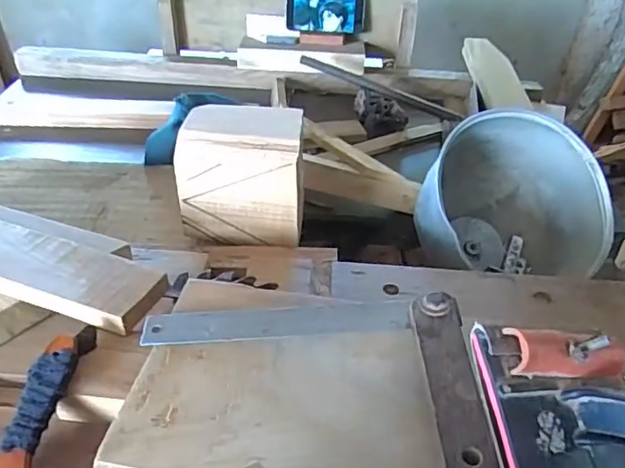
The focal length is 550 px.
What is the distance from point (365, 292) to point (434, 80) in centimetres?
81.8

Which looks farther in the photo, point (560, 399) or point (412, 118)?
point (412, 118)

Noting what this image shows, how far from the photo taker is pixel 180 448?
1.168 feet

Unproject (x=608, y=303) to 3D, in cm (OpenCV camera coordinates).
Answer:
(31.3, 7.4, 58.4)

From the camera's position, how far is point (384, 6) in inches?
49.20

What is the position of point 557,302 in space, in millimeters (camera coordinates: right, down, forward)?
(263, 74, 594)

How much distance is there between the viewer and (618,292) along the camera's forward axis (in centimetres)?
60.4

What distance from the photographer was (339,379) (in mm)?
409

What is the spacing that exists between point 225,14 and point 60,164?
1.965 ft

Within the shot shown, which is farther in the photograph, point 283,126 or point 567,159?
point 567,159

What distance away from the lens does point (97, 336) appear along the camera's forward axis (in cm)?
48.0

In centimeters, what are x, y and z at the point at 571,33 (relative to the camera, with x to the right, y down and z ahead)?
(119.6, -92.4, 258.5)

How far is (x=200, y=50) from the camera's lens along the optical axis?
1.34m

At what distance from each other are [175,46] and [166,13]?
0.258ft

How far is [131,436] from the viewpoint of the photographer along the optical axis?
1.187 ft

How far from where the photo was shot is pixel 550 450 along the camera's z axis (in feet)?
0.83

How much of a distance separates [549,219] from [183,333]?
1.986 ft

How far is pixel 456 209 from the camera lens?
0.82 meters

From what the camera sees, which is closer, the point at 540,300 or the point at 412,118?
the point at 540,300

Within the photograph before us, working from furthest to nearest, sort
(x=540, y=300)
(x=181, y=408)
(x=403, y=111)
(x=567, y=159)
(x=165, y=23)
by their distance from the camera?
(x=165, y=23) → (x=403, y=111) → (x=567, y=159) → (x=540, y=300) → (x=181, y=408)

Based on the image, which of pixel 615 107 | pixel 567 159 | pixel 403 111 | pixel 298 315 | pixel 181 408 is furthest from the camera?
pixel 615 107

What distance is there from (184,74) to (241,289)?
0.91 metres

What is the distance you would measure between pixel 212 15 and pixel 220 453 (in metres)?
1.13
